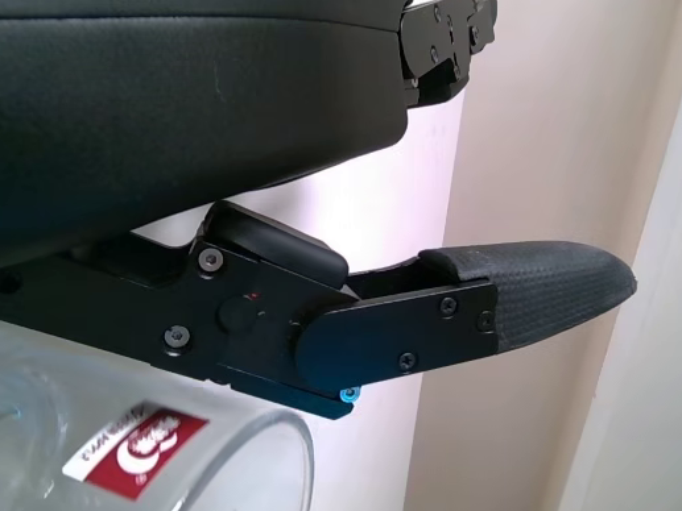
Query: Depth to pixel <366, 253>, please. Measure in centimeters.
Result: about 35.4 centimeters
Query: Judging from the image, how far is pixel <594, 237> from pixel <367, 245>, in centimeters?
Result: about 35.4 centimeters
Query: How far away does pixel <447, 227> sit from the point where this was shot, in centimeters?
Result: about 62.8 centimeters
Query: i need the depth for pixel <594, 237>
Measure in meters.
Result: about 0.580 meters
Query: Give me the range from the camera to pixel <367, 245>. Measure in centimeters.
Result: about 35.3 centimeters
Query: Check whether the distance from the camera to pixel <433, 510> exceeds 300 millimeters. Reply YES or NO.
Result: YES
